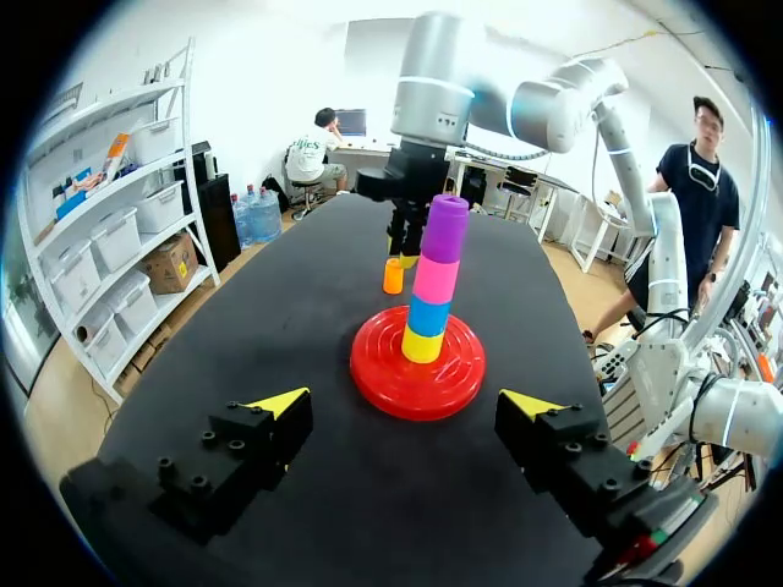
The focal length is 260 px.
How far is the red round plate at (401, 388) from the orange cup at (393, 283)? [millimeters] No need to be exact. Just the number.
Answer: 199
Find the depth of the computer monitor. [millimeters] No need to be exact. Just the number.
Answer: 2227
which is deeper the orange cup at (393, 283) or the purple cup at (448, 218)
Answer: orange cup
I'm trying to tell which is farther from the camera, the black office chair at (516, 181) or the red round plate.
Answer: black office chair
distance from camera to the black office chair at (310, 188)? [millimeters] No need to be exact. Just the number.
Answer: 2292
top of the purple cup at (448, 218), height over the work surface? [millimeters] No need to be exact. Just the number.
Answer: 210
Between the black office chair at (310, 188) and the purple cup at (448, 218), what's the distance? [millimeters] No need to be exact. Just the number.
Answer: 2524
